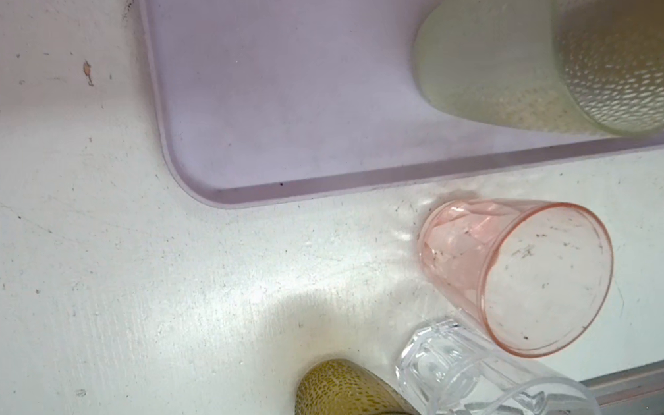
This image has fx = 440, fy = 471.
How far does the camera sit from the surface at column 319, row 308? 27.4 centimetres
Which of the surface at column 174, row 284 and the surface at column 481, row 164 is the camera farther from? the surface at column 481, row 164
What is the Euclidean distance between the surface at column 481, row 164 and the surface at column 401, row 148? 5.6 centimetres
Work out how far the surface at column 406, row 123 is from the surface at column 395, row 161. 2.1 centimetres
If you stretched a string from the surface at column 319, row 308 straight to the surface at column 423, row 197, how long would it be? 9.1 centimetres
